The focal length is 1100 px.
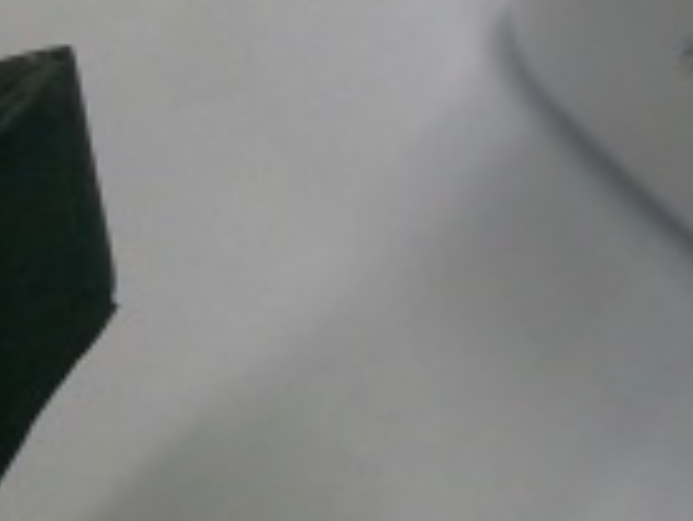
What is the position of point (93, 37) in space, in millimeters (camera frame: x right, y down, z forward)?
(-37, -34, 169)

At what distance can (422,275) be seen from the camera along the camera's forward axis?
160 mm

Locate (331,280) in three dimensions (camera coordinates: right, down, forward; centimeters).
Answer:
(-0.1, 0.3, 15.8)

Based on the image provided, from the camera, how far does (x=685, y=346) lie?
16.2 cm

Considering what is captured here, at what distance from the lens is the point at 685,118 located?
0.155 m

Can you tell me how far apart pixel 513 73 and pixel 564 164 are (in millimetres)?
19

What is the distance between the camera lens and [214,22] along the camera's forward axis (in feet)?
0.573

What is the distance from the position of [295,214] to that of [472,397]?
3.6 cm

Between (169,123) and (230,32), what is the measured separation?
0.020 metres

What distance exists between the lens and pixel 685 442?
155mm

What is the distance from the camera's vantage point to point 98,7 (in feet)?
0.565

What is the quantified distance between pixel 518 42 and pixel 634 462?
7.1cm

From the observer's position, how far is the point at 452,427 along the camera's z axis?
151mm

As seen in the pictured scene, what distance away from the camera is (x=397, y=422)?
0.150 m

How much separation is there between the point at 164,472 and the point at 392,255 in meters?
0.043

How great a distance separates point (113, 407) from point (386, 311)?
3.8 cm

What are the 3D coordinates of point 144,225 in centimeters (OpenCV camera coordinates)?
(-2.7, -0.5, 15.7)

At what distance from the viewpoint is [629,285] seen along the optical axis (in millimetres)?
165
